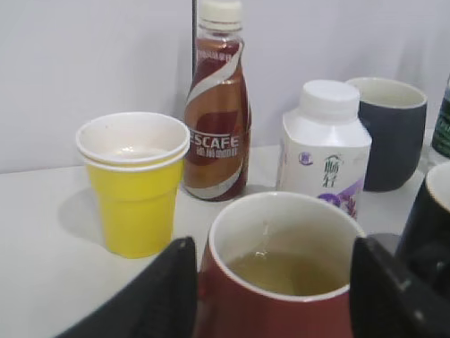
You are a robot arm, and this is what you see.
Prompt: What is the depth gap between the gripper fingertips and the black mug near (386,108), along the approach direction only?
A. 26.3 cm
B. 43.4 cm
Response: A. 26.3 cm

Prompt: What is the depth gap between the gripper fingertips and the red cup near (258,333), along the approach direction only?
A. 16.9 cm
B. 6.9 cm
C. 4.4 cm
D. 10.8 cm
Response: C. 4.4 cm

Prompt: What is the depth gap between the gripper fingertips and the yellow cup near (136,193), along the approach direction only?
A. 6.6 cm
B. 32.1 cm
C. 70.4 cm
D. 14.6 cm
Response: D. 14.6 cm

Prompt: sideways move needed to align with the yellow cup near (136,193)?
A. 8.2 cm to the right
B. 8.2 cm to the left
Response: B. 8.2 cm to the left

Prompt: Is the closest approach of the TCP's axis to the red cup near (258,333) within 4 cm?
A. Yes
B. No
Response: B. No

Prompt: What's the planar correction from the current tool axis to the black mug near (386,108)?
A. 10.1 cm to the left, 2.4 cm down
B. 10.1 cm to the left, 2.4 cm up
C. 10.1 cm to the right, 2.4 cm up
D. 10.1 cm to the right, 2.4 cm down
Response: D. 10.1 cm to the right, 2.4 cm down

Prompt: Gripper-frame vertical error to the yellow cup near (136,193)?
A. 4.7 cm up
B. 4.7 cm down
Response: B. 4.7 cm down

